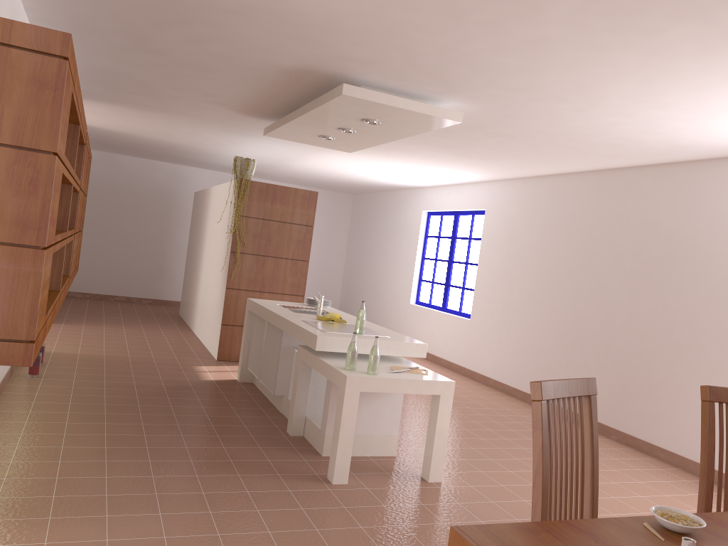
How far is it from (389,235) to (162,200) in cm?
402

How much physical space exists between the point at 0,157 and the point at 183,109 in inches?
158

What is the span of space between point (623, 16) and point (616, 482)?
126 inches

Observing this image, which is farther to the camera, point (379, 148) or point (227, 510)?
point (379, 148)

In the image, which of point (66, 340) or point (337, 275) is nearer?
point (66, 340)

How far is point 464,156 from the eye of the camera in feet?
21.3

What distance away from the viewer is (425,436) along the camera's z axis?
4972 millimetres

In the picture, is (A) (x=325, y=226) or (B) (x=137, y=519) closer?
(B) (x=137, y=519)

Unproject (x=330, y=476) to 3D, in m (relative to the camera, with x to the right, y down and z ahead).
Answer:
(-0.20, 1.21, 3.74)

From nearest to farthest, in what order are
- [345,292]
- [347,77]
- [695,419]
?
[347,77]
[695,419]
[345,292]

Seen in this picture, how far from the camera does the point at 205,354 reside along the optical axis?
7161mm

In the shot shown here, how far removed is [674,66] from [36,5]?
3.43 meters

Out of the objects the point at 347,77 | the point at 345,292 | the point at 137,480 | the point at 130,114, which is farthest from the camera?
the point at 345,292

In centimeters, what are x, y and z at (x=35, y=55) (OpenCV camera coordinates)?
(-115, -76, 220)

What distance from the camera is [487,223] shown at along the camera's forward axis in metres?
7.97

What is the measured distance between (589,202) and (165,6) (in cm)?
455

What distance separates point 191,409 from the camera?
4.87m

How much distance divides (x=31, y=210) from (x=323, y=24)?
1738 mm

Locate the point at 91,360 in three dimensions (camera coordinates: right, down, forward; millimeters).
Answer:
(-2625, 845, 6071)

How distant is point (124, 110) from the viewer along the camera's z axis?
21.2 ft

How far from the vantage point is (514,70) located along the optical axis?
11.6 ft

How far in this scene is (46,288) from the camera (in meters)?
2.51

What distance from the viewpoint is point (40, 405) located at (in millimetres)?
4456
